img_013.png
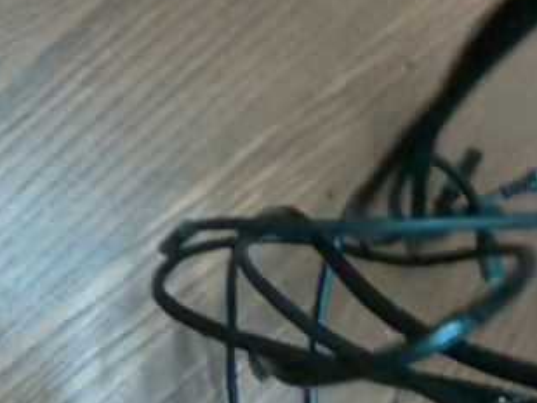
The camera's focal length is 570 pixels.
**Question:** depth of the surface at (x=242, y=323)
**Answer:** Approx. 30.6 cm.

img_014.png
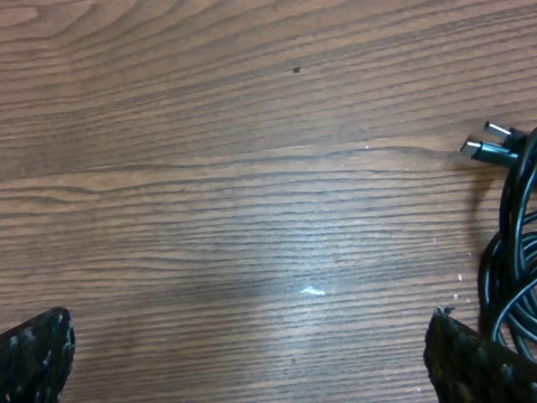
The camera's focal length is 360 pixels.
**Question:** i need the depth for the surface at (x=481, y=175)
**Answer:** Approx. 21.7 cm.

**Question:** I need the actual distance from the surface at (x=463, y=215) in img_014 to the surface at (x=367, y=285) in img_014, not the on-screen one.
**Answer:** Approx. 7.0 cm.

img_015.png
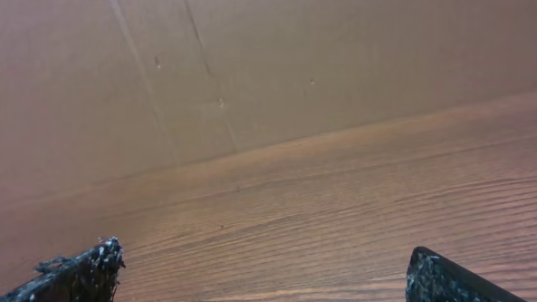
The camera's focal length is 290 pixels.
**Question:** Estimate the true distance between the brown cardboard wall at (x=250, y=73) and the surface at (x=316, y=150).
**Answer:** Approx. 20.0 cm.

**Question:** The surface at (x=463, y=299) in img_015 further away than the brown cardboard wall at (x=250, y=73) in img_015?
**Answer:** No.

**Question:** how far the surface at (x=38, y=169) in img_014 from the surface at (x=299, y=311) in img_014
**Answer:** Approx. 16.8 cm.

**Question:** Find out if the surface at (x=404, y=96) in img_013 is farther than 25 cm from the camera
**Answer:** Yes.

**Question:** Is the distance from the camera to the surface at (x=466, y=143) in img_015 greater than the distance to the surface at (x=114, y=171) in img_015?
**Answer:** No.

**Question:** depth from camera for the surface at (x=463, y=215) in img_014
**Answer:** Approx. 20.9 cm.

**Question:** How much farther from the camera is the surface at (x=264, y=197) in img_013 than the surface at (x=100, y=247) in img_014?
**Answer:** 13.8 cm.

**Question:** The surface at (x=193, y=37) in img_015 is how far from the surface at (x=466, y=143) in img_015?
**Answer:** Approx. 51.0 cm.

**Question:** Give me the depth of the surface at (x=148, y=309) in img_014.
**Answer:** Approx. 18.6 cm.

